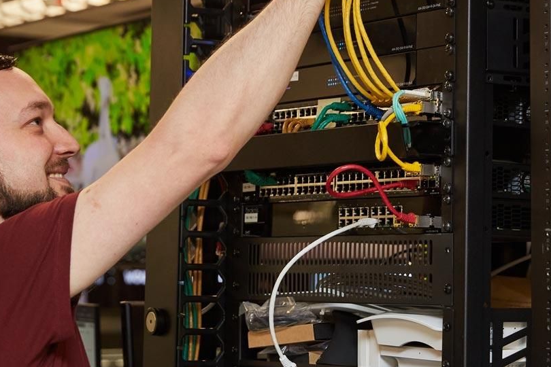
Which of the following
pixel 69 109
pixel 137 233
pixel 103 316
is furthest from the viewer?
pixel 69 109

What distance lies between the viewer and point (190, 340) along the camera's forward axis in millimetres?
1690

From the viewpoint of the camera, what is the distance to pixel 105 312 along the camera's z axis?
5.90 meters

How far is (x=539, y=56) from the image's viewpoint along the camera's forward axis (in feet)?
4.37

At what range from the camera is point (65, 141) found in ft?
5.02

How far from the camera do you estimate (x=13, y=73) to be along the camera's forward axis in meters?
1.54

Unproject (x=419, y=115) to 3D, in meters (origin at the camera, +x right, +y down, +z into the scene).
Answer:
(0.17, -0.08, 1.39)

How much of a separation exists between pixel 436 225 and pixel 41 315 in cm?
46

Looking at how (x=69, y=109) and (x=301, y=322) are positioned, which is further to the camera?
(x=69, y=109)

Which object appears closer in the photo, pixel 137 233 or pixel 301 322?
pixel 137 233

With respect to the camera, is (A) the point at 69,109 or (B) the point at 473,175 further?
(A) the point at 69,109

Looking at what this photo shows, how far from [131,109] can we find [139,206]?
549 cm

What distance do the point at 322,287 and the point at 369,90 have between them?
26 cm

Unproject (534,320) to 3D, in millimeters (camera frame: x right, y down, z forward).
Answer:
(286, 152, 1341)

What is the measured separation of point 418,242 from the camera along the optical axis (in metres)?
1.41

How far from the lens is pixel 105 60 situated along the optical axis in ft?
22.8

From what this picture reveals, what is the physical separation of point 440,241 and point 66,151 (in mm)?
487

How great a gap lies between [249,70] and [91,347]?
1.53 metres

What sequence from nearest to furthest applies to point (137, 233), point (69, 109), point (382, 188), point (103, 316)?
1. point (137, 233)
2. point (382, 188)
3. point (103, 316)
4. point (69, 109)

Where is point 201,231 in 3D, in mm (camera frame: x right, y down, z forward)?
(-102, 66, 1682)

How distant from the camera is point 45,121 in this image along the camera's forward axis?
153 cm

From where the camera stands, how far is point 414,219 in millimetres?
1402

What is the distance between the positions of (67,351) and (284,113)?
1.49ft
